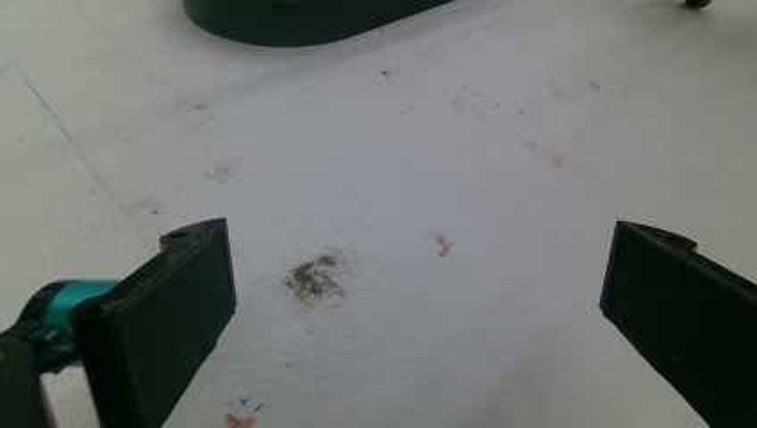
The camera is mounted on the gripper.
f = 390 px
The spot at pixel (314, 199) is 0.0 cm above the table.
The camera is 13.4 cm above the table.
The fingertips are 4.4 cm off the table.
